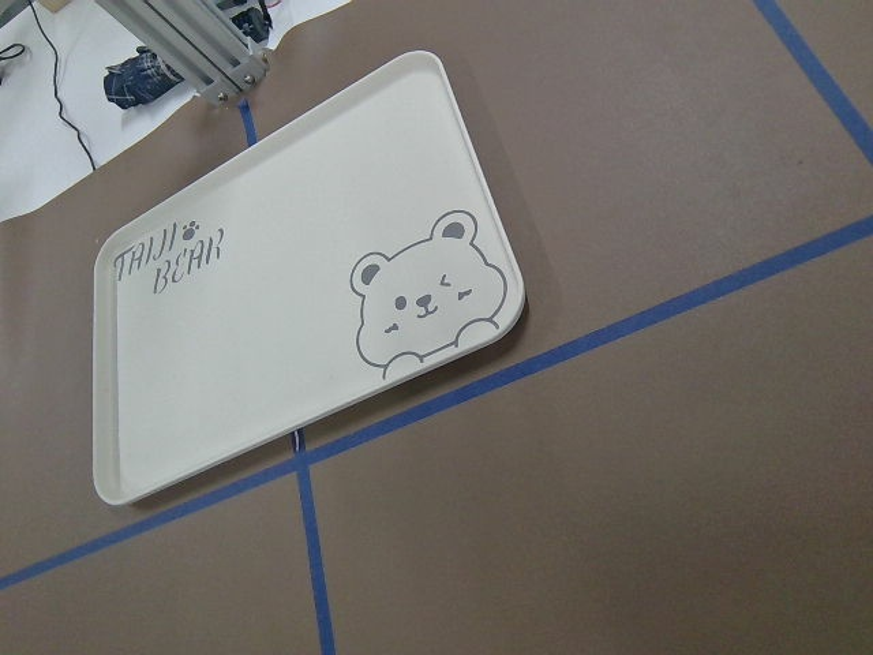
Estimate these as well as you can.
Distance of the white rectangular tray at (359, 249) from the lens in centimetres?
The range from the camera to the white rectangular tray at (359, 249) is 47.6 centimetres.
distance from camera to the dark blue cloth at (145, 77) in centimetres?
The estimated depth of the dark blue cloth at (145, 77) from the camera is 83.1 centimetres.
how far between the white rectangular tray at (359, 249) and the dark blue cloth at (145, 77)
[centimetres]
distance from the white rectangular tray at (359, 249) to the dark blue cloth at (145, 77) is roughly 55.3 centimetres
